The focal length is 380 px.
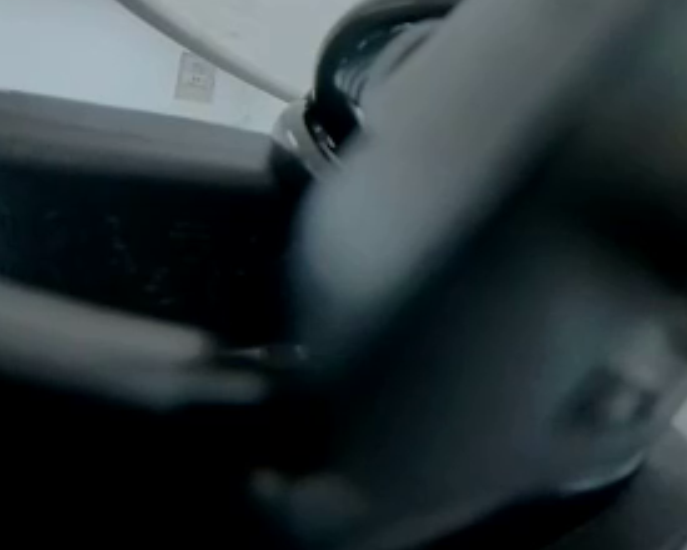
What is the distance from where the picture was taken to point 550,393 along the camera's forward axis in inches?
2.76

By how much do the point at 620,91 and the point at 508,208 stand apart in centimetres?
3.1

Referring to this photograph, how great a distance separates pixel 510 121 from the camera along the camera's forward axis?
5.7cm

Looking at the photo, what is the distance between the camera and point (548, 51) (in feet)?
0.170

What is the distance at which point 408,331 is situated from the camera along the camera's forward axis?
7.4 cm

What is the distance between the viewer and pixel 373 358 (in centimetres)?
7.9

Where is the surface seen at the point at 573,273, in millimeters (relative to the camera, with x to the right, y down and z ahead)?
(41, 2, 62)

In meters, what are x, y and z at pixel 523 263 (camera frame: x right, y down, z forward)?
(0.032, -0.001, 0.064)

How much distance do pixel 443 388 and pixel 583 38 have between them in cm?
7.3

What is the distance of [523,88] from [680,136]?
33 millimetres

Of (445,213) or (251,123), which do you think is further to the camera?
(251,123)

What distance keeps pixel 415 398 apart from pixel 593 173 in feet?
0.183

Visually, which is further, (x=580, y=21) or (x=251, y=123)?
(x=251, y=123)

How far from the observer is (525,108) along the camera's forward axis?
56mm

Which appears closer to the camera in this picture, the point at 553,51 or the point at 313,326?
the point at 553,51

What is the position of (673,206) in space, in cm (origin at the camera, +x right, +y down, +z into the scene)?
(6.1, -0.9, 5.3)

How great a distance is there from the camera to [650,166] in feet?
0.170

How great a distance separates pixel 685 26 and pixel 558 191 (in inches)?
1.67

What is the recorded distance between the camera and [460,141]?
62 millimetres

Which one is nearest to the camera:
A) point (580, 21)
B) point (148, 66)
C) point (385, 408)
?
point (580, 21)

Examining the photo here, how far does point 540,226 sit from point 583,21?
4.0 cm

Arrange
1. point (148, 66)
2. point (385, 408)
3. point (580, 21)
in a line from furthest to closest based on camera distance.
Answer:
point (148, 66) > point (385, 408) > point (580, 21)

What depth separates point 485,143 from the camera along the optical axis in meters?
0.060
